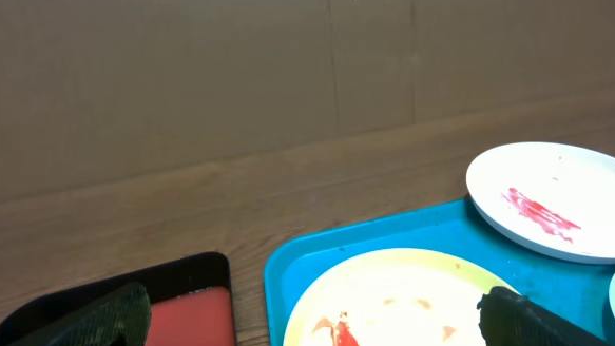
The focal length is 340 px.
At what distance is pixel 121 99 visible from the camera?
555 mm

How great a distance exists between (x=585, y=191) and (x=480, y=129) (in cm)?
24.6

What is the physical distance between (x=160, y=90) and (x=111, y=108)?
8.5 centimetres

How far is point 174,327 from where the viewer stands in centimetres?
30.0

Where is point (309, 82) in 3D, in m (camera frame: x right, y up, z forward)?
(0.004, 0.154, 0.591)

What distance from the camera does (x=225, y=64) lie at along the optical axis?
55.8cm

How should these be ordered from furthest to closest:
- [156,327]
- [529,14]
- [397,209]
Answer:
[529,14] → [397,209] → [156,327]

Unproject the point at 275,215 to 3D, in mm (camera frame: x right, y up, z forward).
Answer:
(-40, -55, 442)

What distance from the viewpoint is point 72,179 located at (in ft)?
1.96

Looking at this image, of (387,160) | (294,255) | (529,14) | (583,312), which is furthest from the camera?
(529,14)

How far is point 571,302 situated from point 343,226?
0.689 ft

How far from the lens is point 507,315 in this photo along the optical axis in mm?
82

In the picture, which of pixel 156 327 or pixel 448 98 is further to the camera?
pixel 448 98

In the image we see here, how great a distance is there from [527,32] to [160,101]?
25.98 inches

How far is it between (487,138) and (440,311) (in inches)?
14.77

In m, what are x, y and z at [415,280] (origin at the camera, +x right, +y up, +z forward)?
(0.097, -0.097, 0.304)

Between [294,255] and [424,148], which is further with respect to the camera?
[424,148]

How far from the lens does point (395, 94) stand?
624mm

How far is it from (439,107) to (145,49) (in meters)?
0.52

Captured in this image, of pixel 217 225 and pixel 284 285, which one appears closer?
pixel 284 285

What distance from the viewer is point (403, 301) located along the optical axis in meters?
0.29

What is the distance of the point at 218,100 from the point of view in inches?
22.82

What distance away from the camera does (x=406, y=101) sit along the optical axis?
634 millimetres
